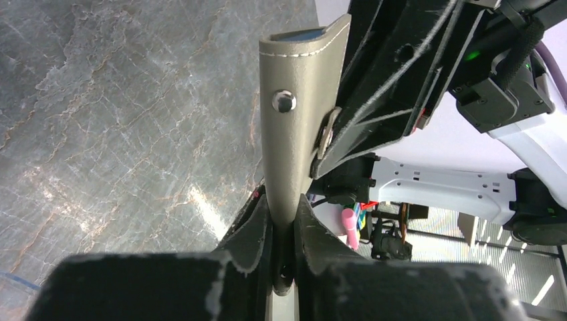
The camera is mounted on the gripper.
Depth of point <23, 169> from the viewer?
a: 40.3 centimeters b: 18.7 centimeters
b
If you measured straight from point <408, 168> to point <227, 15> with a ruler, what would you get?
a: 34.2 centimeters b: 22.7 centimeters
a
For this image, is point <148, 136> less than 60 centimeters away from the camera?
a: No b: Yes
b
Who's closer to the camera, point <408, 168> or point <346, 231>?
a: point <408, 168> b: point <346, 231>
a
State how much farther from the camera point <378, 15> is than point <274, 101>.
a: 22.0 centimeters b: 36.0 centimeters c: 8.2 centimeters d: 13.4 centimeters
c
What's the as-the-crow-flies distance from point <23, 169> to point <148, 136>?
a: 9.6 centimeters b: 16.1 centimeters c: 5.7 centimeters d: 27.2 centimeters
a
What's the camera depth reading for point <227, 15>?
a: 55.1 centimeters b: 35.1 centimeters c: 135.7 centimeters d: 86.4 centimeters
b
